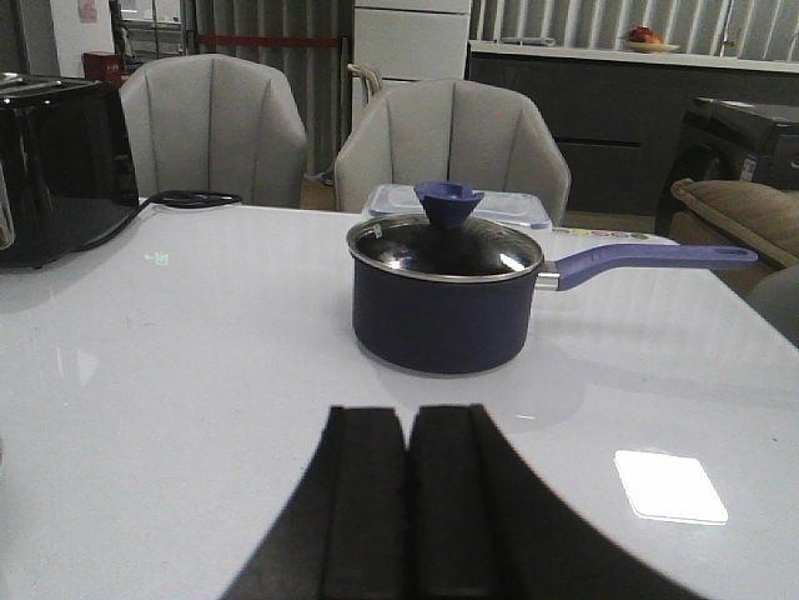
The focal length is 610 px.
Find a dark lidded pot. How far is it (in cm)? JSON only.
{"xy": [446, 294], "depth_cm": 47.3}
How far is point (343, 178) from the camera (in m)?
1.282
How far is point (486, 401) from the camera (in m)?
0.481
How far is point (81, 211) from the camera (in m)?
0.702
